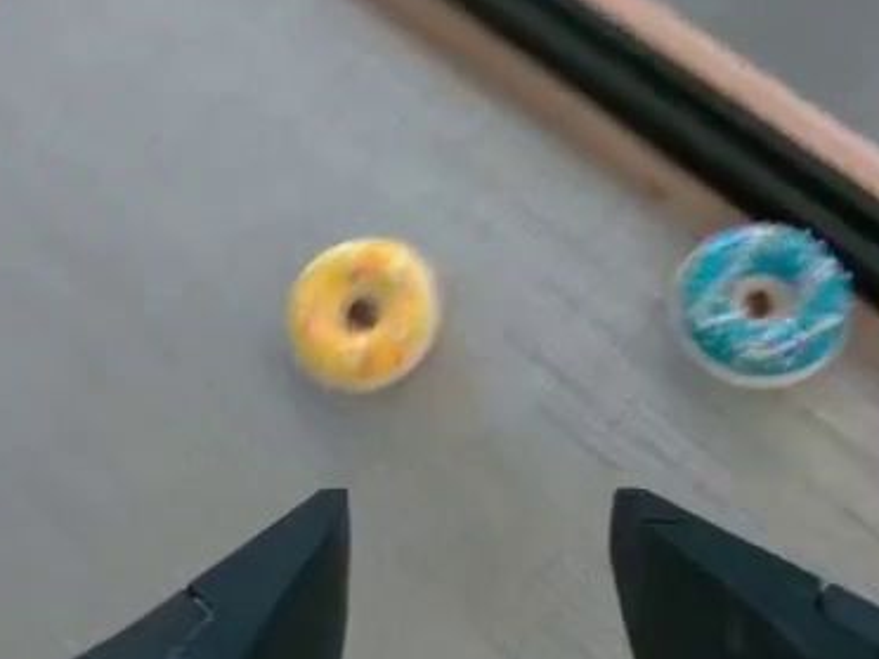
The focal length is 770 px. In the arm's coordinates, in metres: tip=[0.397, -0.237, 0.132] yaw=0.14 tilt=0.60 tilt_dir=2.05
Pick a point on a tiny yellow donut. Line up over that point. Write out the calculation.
Tiny yellow donut: pixel (362, 310)
Where the gripper would land: (558, 552)
Offset right in the image ≈ -0.060 m
Offset up in the image ≈ 0.077 m
Image right, in the arm's axes = (cos(yaw), sin(yaw)) = (cos(0.14), sin(0.14)) = (0.990, 0.140)
Image up, in the arm's axes = (-sin(yaw), cos(yaw)) = (-0.140, 0.990)
Move = offset right * image right + offset up * image up = -0.060 * (0.990, 0.140) + 0.077 * (-0.140, 0.990) = (-0.070, 0.068) m
Goal = tip + move = (0.397, -0.237) + (-0.070, 0.068) = (0.327, -0.169) m
Length of the move = sqrt((-0.070)^2 + 0.068^2) = 0.098 m
Already lined up (within 0.02 m)? 0.098 >= 0.02, so no
